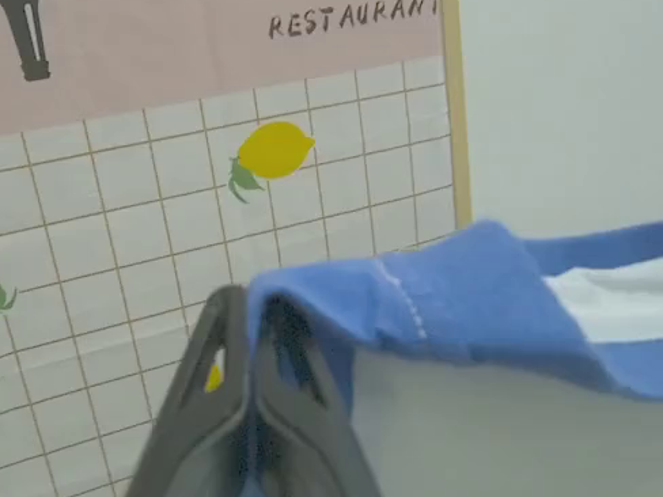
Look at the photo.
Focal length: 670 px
Question: Report the depth value at pixel (52, 120).
Answer: 49.8 centimetres

Question: Report the depth value at pixel (249, 158).
Answer: 58.2 centimetres

Question: Give me the range from the camera to pixel (563, 29).
Answer: 90.2 centimetres

